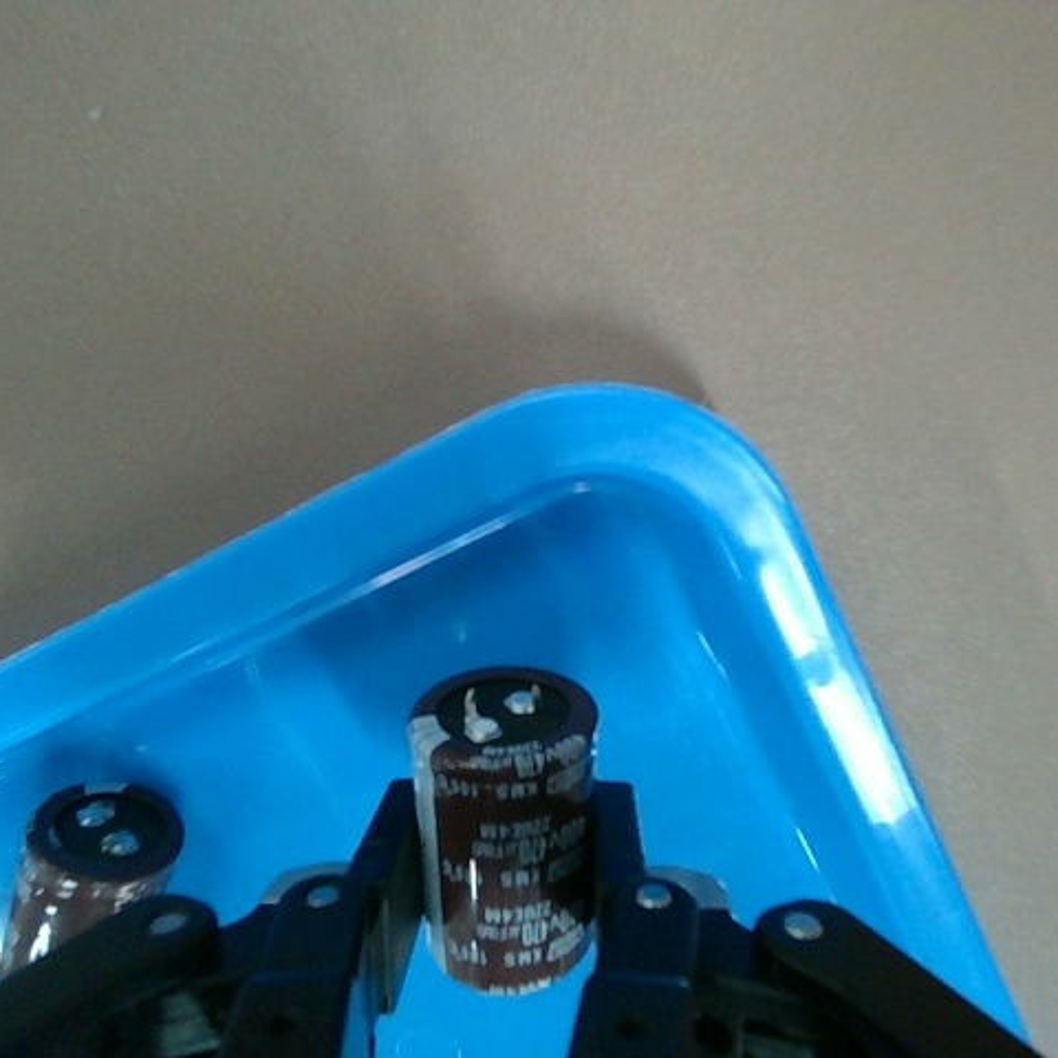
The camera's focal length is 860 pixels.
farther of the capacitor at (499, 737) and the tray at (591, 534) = The tray
